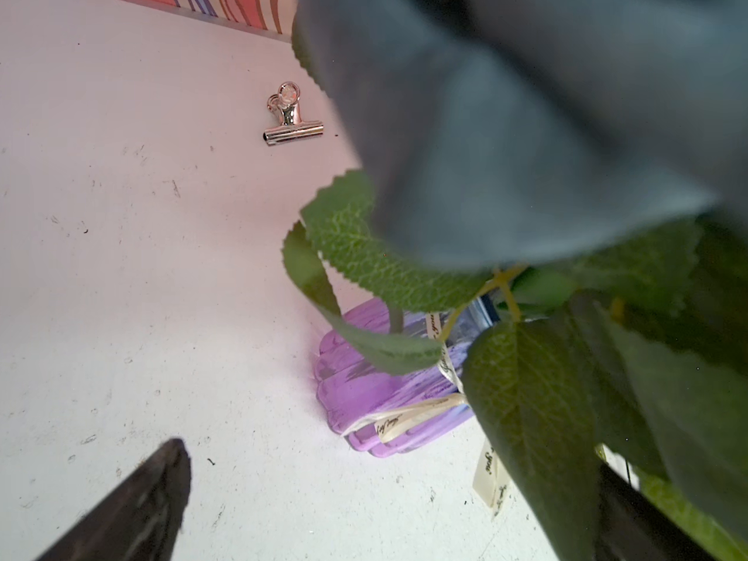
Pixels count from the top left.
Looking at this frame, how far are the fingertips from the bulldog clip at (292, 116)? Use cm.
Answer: 37.3 cm
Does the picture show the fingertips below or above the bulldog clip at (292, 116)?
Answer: below
